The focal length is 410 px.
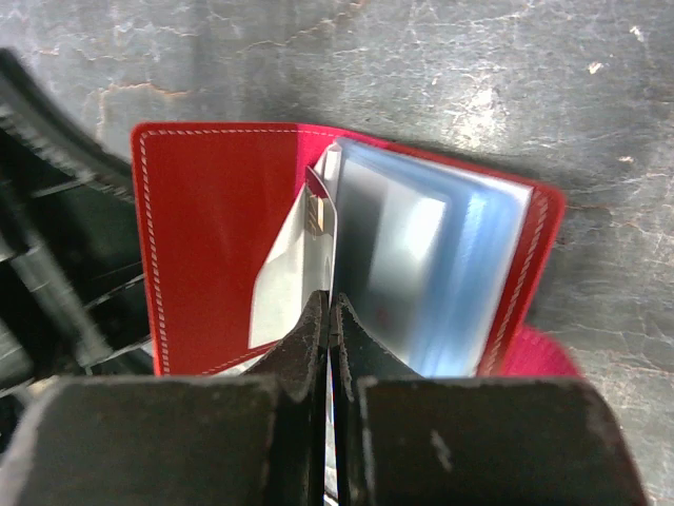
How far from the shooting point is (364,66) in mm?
146

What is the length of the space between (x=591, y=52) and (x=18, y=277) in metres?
0.17

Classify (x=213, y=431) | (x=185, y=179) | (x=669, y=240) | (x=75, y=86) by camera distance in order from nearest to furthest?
(x=213, y=431)
(x=669, y=240)
(x=185, y=179)
(x=75, y=86)

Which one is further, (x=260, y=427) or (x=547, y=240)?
(x=547, y=240)

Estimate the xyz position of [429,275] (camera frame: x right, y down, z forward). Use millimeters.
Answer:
(32, 7, 142)

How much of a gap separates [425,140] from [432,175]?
0.046 feet

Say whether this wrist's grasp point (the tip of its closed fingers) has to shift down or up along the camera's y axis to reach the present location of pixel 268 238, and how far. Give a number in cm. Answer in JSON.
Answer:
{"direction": "up", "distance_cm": 2.4}

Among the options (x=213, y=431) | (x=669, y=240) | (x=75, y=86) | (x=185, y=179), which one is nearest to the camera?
(x=213, y=431)

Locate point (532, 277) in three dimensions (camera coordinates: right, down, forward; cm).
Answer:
(6.1, 0.7, 12.6)

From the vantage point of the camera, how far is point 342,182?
0.16 m

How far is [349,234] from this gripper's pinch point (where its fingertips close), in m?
0.03

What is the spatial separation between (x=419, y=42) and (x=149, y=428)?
13.7 centimetres

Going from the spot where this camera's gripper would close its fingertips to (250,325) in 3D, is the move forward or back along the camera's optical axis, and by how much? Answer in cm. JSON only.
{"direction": "forward", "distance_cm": 2.5}

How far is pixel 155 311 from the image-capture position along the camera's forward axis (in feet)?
0.46

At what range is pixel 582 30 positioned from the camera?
0.358 ft

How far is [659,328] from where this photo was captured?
118 mm

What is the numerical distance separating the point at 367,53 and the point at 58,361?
5.74 inches

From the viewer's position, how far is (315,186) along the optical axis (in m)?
0.17

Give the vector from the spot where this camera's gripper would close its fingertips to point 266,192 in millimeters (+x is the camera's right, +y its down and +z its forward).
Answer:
(-24, -42, 10)

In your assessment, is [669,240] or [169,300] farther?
[169,300]

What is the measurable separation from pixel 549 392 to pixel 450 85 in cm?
11.9

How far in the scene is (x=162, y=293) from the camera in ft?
0.47

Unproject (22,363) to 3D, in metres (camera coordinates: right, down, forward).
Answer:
(-0.093, 0.032, 0.121)

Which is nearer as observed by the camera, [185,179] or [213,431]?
[213,431]

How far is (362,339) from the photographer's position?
0.330 ft

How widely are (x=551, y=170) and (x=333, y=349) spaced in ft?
0.28

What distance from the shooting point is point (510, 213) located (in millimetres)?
121
